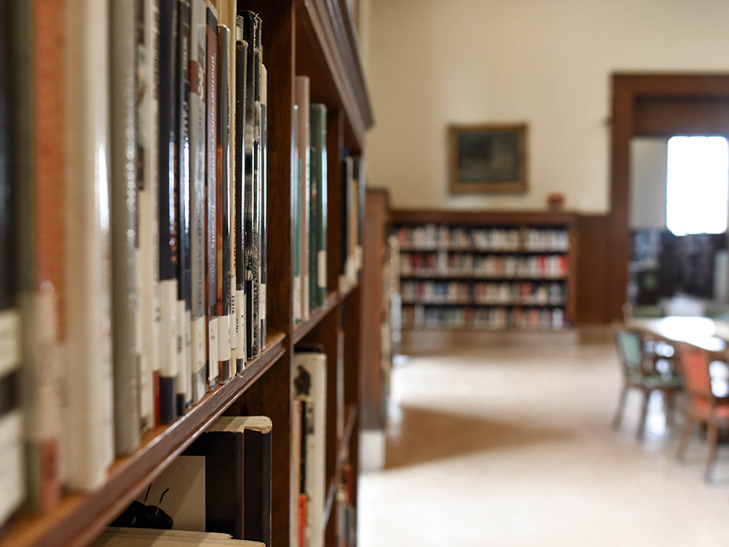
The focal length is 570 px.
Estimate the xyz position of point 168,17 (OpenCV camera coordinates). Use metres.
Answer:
(-0.14, -0.18, 0.40)

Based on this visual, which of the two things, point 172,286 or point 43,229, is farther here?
point 172,286

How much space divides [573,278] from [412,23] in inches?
193

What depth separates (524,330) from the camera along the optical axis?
28.6ft

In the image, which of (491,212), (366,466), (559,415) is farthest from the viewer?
(491,212)

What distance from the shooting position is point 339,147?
138 centimetres

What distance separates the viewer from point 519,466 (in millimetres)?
3879

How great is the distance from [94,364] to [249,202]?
0.36 m

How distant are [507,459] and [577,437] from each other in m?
0.81

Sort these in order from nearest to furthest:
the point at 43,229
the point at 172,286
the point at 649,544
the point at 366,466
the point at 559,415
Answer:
the point at 43,229
the point at 172,286
the point at 649,544
the point at 366,466
the point at 559,415

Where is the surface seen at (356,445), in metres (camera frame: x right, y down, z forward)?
(-0.03, 0.65, 2.12)

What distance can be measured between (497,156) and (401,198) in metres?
1.73

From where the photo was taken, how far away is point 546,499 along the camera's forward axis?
3.36m

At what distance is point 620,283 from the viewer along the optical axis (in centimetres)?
938

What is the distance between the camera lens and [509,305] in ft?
29.9

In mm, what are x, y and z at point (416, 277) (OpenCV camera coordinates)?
(846, 69, 9171)

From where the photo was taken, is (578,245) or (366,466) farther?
(578,245)

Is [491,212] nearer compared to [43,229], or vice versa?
[43,229]

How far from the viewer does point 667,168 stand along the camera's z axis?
1363cm

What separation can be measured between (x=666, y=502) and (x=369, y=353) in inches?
78.6

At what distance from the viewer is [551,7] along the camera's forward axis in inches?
366

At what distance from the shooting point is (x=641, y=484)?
3.59 meters

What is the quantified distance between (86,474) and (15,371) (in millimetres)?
71
